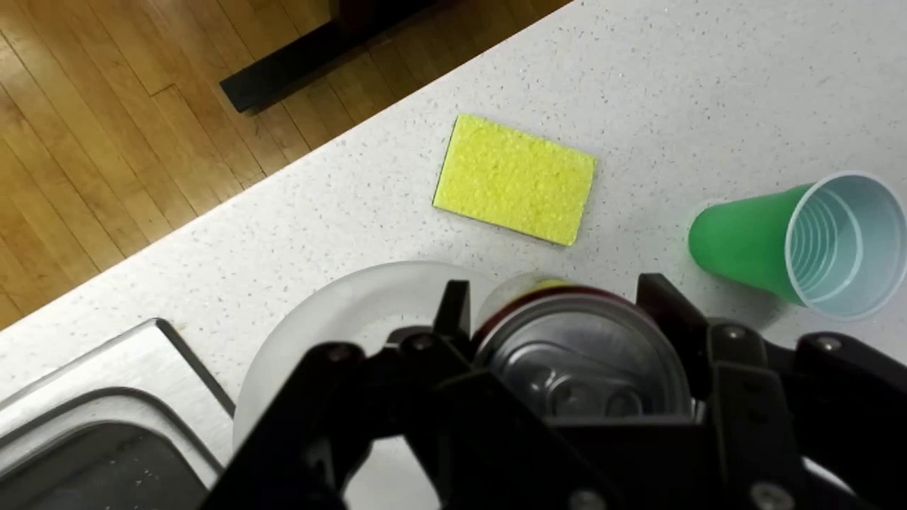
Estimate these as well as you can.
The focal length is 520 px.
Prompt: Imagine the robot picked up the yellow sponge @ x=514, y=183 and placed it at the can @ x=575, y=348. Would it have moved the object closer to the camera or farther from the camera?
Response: Closer.

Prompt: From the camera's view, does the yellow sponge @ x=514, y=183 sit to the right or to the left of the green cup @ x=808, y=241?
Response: Left.

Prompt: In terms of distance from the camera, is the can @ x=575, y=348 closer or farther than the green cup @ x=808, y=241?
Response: Closer.

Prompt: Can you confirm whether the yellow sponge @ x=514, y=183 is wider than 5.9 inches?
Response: No.

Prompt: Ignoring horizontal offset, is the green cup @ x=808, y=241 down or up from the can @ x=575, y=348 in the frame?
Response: Up.

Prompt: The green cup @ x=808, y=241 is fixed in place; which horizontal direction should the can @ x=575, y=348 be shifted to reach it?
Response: Right.

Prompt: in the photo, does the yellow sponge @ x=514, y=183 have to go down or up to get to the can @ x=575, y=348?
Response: Down.

